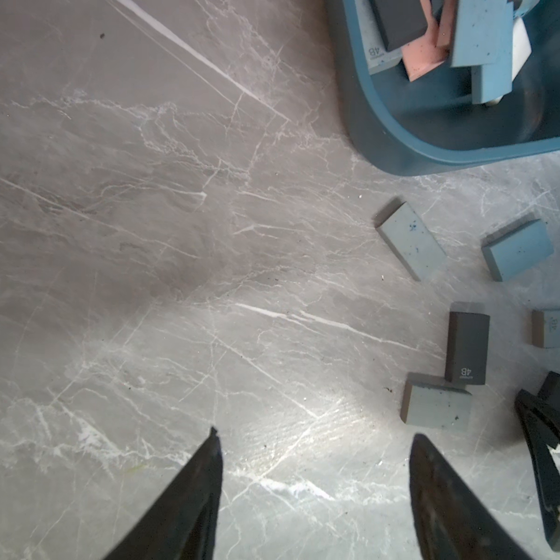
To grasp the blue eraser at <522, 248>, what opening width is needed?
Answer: The width of the blue eraser at <522, 248> is 26mm.
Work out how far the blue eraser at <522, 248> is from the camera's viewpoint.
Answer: The blue eraser at <522, 248> lies at roughly 216mm from the camera.
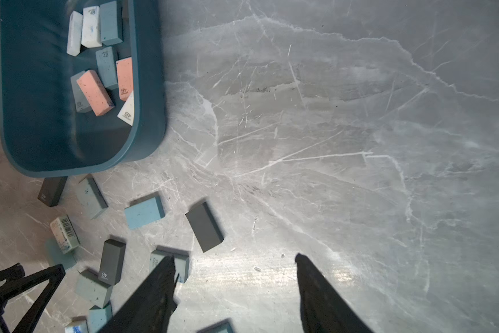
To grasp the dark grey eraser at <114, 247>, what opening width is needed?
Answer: The width of the dark grey eraser at <114, 247> is 27mm.
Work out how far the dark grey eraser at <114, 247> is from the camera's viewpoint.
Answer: The dark grey eraser at <114, 247> lies at roughly 233mm from the camera.
